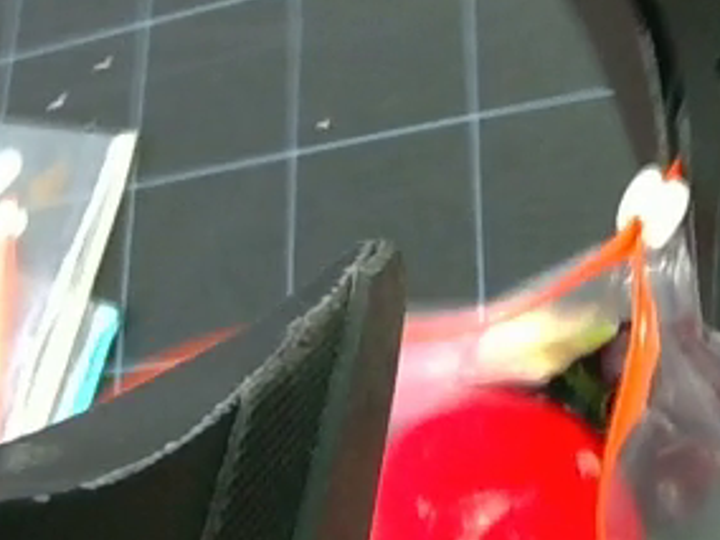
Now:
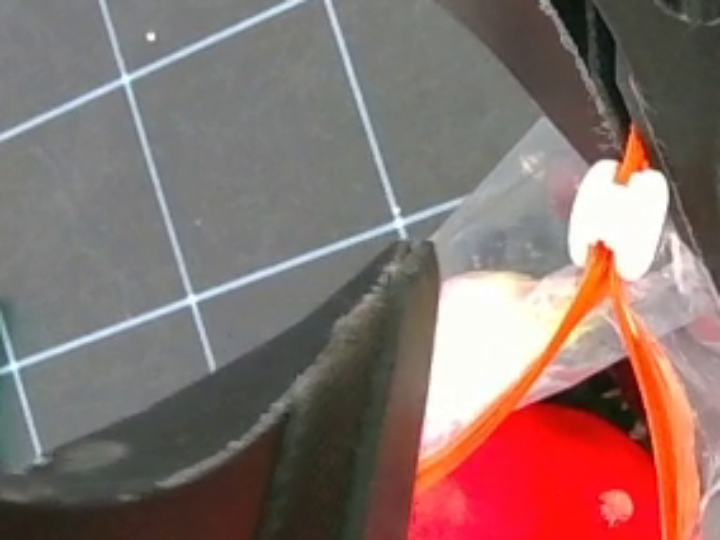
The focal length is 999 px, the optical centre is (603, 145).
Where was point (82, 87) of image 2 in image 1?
[256, 151]
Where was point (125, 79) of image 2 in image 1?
[293, 153]
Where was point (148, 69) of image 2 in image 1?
[314, 149]
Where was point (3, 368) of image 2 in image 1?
[109, 370]
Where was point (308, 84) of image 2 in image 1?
[439, 189]
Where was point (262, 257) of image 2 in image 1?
hidden
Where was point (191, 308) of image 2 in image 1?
hidden
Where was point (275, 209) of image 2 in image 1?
hidden
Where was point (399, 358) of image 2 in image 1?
on the gripper
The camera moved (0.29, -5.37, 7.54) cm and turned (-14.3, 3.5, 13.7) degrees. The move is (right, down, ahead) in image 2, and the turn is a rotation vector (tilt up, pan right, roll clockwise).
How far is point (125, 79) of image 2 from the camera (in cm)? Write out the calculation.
In image 1: (293, 153)
Lens distortion: small
With the camera's turn undone = (293, 153) rotated by (14.3, -3.5, -13.7) degrees = (199, -16)
Disparity in y = -16 - 79 = -95 px
Pixels from centre = -16 - 145 = -161 px
Depth = (focal length × move down - pixels from centre × move ahead) / disparity = (999 × (-5.37) - (-161) × 7.54) / (-95) = (-5364.63 - (-1213.94)) / (-95) = -4150.69 / (-95) = 43.7 cm
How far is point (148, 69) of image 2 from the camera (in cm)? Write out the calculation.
In image 1: (314, 149)
Lens distortion: small
With the camera's turn undone = (314, 149) rotated by (14.3, -3.5, -13.7) degrees = (219, -25)
Disparity in y = -25 - 69 = -94 px
Pixels from centre = -25 - 145 = -170 px
Depth = (focal length × move down - pixels from centre × move ahead) / disparity = (999 × (-5.37) - (-170) × 7.54) / (-94) = (-5364.63 - (-1281.8)) / (-94) = -4082.83 / (-94) = 43.4 cm
